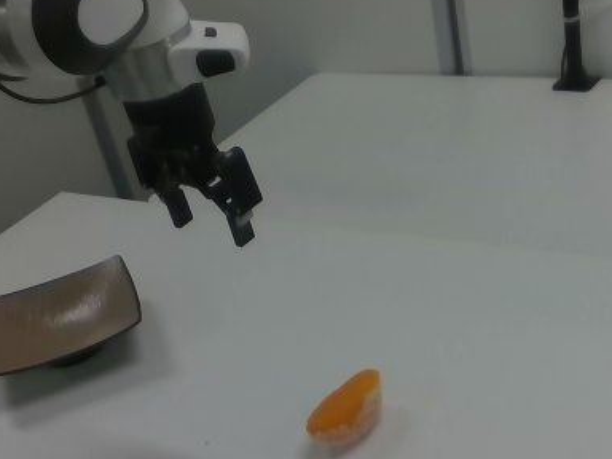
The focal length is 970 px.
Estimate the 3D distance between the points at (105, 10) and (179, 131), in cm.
15.3
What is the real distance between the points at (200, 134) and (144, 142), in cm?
5.2
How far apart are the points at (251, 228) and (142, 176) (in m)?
0.132
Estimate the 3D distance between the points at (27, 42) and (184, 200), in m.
0.295
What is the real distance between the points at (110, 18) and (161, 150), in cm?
16.0
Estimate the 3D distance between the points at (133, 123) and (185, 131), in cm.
5.0
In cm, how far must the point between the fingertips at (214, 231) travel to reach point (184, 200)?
5.0
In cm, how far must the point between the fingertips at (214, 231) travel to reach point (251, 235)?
5.7
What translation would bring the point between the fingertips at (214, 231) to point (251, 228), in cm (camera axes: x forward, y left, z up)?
-4.1, -4.2, 0.1
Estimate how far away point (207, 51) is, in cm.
84.0
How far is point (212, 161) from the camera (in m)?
0.898
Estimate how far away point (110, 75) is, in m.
0.843
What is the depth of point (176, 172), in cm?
93.6
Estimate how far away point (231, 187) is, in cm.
88.9
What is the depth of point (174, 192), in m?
0.985
